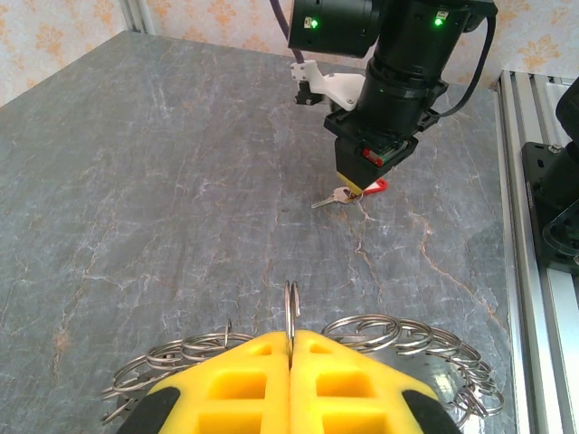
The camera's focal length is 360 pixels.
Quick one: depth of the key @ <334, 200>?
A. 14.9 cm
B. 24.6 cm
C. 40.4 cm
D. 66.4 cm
C
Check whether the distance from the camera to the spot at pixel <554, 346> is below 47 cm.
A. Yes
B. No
A
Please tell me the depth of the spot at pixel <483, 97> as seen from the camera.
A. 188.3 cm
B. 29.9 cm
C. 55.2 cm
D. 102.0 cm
C
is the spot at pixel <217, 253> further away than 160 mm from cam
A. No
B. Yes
B
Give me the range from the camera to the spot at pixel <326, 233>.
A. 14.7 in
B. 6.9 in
A
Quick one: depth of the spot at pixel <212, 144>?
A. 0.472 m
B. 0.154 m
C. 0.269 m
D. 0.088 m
A
